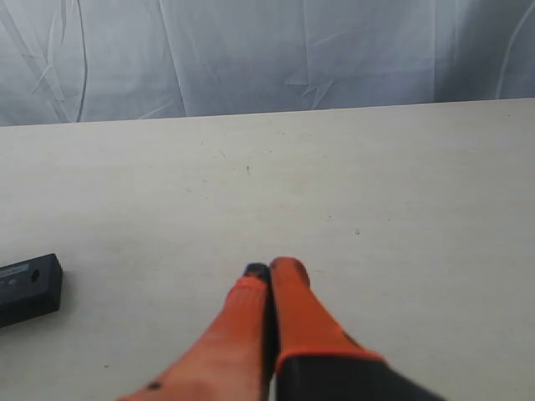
Query: Current distance from fingertips to the box seen at column 26, row 289?
(A) 30.9 cm (B) 57.6 cm
Result: A
